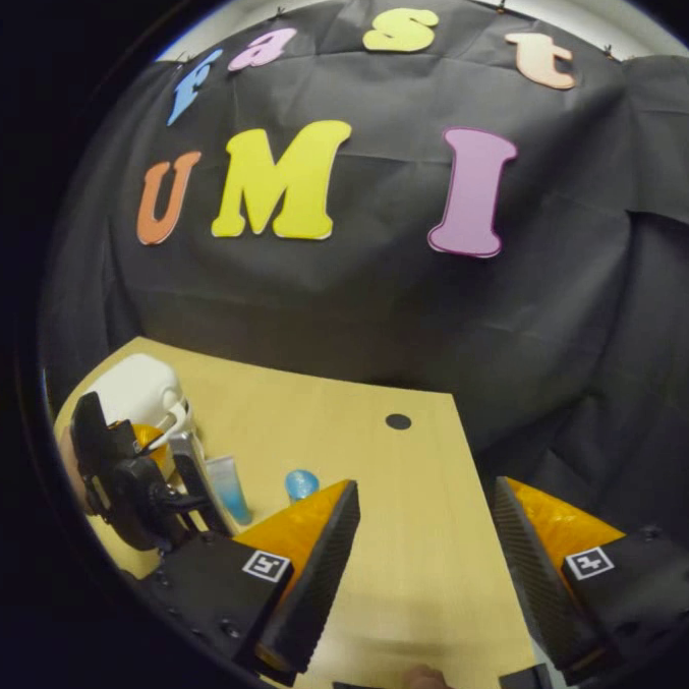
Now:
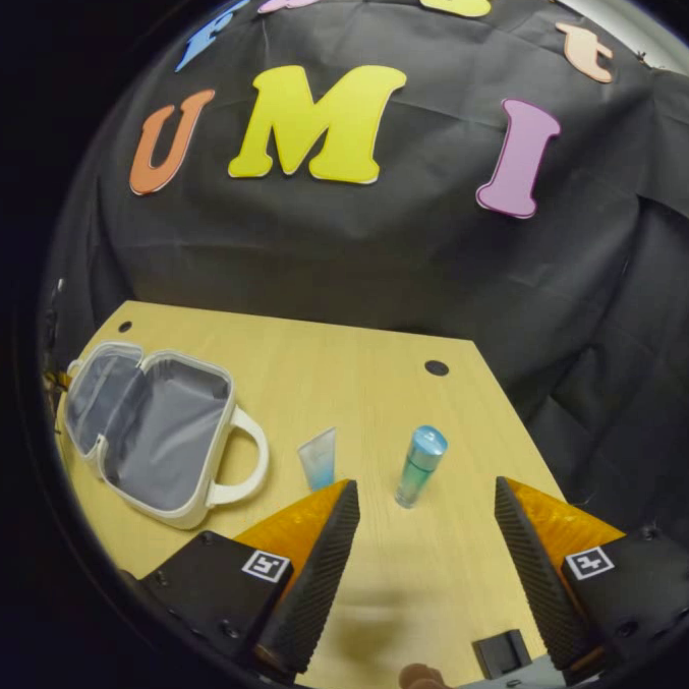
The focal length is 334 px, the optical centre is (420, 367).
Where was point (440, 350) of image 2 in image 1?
[406, 403]
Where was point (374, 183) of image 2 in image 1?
[328, 238]
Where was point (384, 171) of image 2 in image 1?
[337, 224]
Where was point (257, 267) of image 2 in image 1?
[238, 320]
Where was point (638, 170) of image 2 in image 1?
[624, 181]
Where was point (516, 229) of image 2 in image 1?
[487, 269]
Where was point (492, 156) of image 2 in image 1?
[441, 194]
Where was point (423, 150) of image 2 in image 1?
[375, 197]
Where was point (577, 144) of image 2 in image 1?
[542, 163]
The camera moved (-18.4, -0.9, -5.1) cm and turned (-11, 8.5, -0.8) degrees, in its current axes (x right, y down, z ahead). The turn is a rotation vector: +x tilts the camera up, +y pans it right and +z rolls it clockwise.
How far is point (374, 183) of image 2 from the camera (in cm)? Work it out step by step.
In image 1: (328, 238)
Lens distortion: too large to triangulate
Depth ≈ 60.8 cm
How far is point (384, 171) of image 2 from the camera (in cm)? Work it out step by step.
In image 1: (337, 224)
Lens distortion: too large to triangulate
Depth ≈ 59.2 cm
